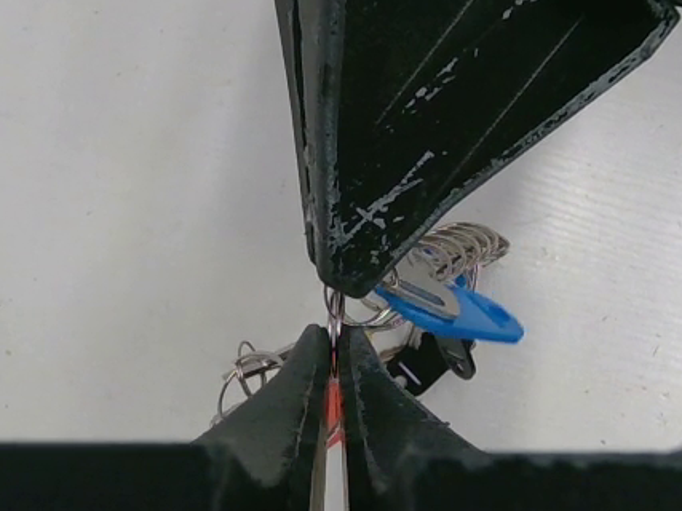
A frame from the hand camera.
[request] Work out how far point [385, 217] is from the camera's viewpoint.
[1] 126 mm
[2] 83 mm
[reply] 1
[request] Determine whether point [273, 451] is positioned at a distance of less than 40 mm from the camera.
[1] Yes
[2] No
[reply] 2
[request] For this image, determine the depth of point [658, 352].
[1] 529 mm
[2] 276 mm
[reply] 2
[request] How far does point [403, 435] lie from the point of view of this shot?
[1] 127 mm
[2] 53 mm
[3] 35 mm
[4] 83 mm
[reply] 4
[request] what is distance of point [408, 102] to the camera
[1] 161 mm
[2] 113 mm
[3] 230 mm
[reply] 2
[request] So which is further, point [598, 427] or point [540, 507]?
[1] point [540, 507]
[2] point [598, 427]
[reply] 2
